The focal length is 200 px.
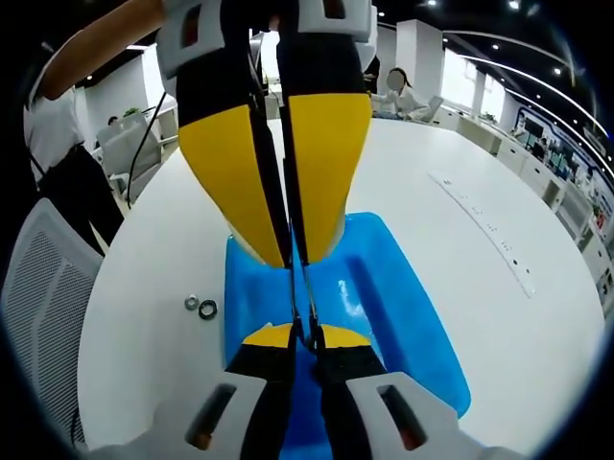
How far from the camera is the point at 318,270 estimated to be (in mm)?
183

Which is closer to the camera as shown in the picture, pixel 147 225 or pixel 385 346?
pixel 385 346

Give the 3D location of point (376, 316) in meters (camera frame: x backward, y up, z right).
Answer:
(-0.148, -0.066, 0.055)

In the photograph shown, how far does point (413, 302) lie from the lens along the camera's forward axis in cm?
11.5

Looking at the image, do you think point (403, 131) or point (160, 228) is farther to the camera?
point (403, 131)

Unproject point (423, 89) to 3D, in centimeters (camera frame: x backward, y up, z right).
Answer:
(-273.5, 284.6, 225.9)

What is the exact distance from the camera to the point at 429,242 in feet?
0.685

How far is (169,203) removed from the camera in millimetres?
272

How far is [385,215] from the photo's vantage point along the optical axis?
9.59 inches

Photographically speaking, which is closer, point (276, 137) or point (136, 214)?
point (136, 214)

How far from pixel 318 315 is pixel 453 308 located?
0.130 meters

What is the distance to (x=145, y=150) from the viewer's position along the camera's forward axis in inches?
41.72

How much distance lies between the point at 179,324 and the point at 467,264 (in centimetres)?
30.8

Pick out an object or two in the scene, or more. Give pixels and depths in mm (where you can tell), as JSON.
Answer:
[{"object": "thin metal tweezers", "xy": [312, 304]}, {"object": "washers", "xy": [202, 309], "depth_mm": 154}]

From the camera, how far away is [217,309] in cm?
15.5

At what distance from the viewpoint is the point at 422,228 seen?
0.226 m

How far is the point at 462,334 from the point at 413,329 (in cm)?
7.7

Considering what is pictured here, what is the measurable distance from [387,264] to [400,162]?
0.304 m
